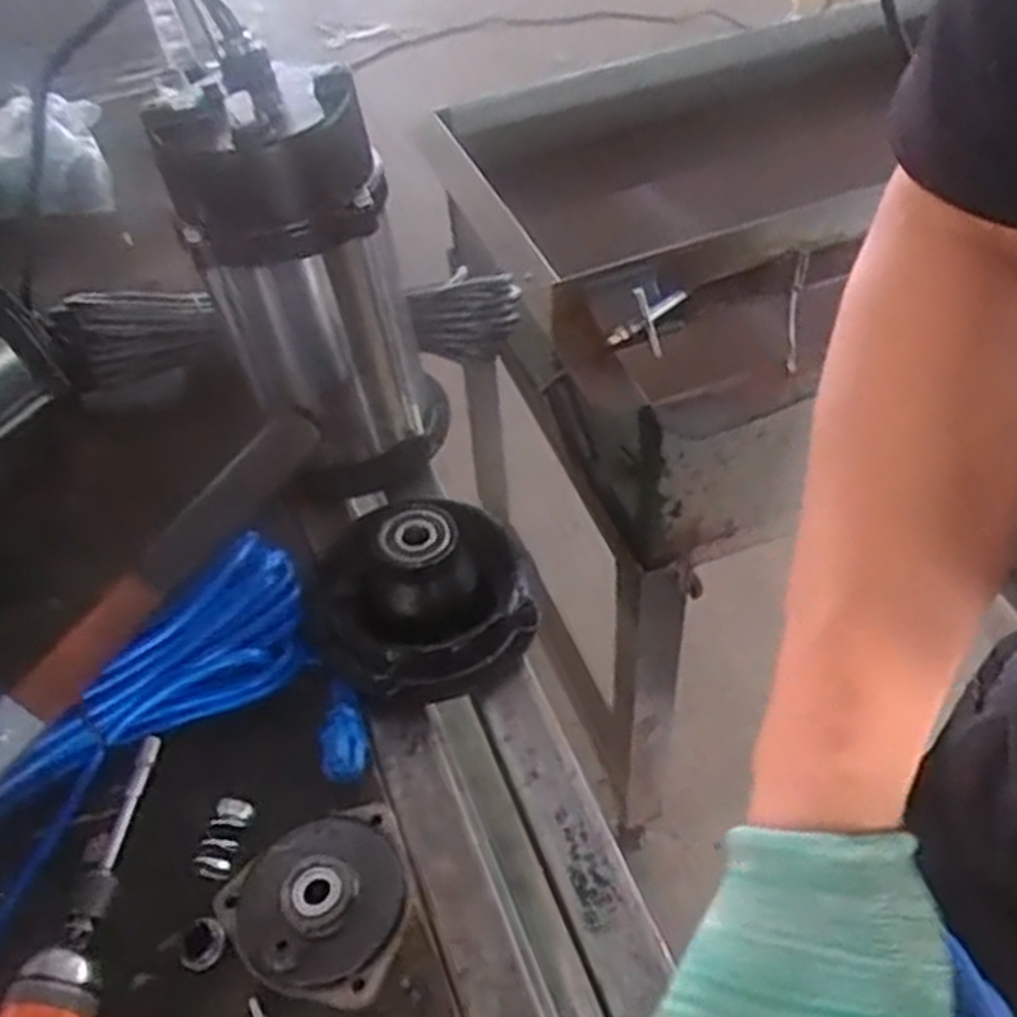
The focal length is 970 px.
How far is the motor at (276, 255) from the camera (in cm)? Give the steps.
Opposite edges: (217, 79), (353, 498)
Physical span: about 28.0 cm
Span in pixels = sqrt((353 - 217)^2 + (498 - 79)^2) = 441 px
Depth = focal length * physical span / span in pixels = 970 * 28.0 / 441 = 61.6 cm
